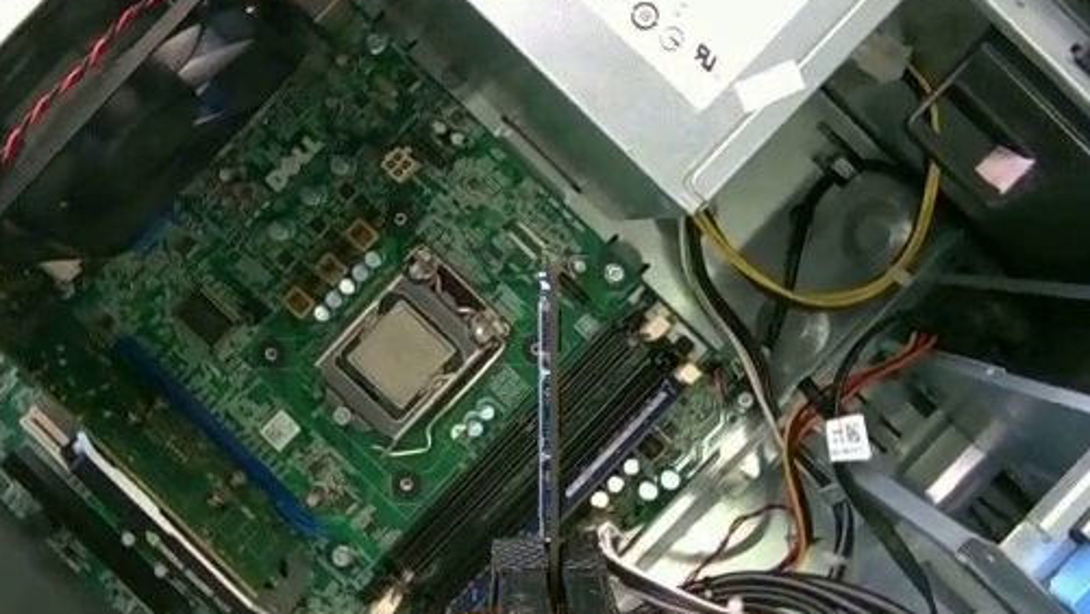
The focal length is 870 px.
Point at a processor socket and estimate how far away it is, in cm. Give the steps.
Position in the image: (427, 336)
Endpoints: (357, 415), (471, 287)
Apparent size = sqrt((471 - 357)**2 + (415 - 287)**2) = 171 px
Real size ~ 6.7 cm
Distance from the camera = focal length * real size / apparent size = 870 * 6.7 / 171 = 34.1 cm
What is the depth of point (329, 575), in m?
0.34
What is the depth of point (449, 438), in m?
0.34
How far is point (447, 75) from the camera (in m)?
0.34
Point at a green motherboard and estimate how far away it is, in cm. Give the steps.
Position in the image: (281, 393)
Endpoints: (48, 534), (582, 222)
Apparent size = sqrt((582 - 48)**2 + (534 - 222)**2) = 618 px
Real size ~ 24.7 cm
Distance from the camera = focal length * real size / apparent size = 870 * 24.7 / 618 = 34.8 cm
